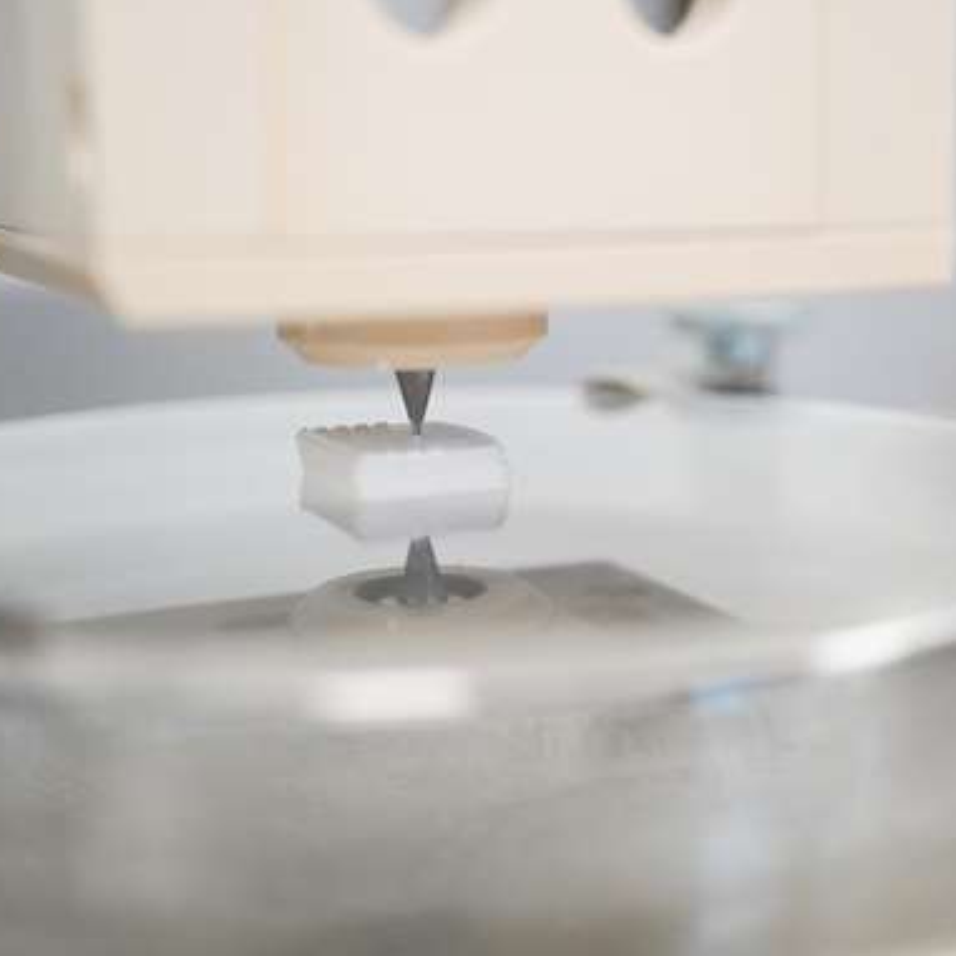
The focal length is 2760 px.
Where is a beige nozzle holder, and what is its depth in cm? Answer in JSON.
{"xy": [416, 340], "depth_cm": 36.3}
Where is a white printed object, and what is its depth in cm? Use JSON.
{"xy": [403, 479], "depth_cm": 39.1}
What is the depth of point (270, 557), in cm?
39.1
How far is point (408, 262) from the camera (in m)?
0.33
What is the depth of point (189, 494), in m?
0.42
